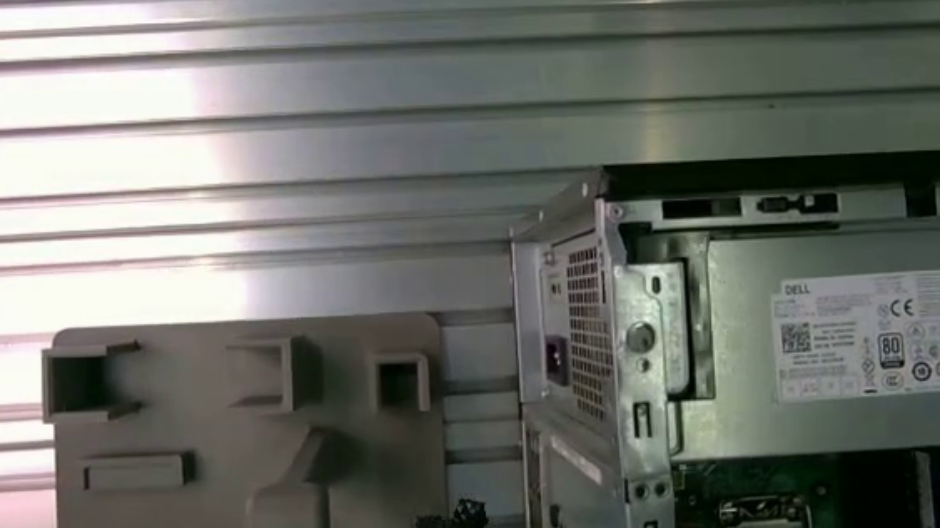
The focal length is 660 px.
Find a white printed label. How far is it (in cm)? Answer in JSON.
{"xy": [855, 336], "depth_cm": 22.9}
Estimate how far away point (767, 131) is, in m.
0.390
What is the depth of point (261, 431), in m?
0.369
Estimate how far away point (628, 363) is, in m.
0.213
